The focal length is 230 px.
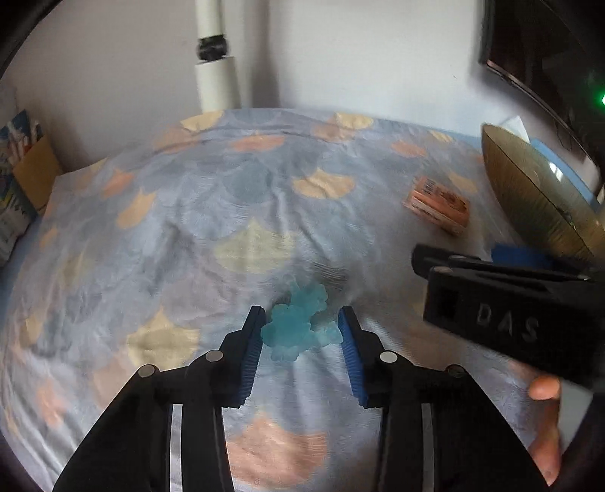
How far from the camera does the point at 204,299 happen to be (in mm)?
137

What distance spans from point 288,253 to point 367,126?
22.8 cm

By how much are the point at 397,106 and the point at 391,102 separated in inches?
0.49

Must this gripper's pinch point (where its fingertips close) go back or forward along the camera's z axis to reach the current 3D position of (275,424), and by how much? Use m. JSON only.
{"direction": "back", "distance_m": 0.036}

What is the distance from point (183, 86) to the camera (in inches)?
9.49

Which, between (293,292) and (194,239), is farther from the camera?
(194,239)

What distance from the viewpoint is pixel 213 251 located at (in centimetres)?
16.0

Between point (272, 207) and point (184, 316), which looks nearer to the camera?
point (184, 316)

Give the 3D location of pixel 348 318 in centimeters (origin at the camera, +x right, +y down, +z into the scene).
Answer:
(2.4, 3.2, 10.7)

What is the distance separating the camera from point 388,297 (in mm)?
138

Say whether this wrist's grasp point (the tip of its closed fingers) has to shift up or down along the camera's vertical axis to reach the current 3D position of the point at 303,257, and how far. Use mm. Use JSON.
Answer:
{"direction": "up", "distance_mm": 31}

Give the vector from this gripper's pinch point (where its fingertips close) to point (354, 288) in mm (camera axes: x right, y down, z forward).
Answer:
(35, -12, 12)

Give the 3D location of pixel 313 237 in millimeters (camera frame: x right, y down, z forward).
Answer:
(10, -11, 169)

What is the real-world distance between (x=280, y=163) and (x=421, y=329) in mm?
185

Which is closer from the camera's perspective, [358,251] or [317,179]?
[358,251]

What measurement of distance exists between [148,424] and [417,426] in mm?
76

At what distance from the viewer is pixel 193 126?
0.710ft

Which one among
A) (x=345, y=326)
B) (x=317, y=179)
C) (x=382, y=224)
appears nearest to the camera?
(x=345, y=326)

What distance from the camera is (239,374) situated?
0.235 feet

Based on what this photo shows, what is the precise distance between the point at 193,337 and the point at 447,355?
0.507 feet

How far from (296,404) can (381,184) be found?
198 millimetres

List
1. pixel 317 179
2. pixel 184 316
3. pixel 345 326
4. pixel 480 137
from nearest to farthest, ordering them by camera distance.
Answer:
pixel 345 326
pixel 184 316
pixel 317 179
pixel 480 137

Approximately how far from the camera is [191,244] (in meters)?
0.162

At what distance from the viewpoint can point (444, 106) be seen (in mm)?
299

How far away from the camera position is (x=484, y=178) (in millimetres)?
237

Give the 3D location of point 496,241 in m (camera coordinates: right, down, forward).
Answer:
(0.194, -0.011, 0.167)

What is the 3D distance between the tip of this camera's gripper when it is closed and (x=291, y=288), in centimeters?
1.8
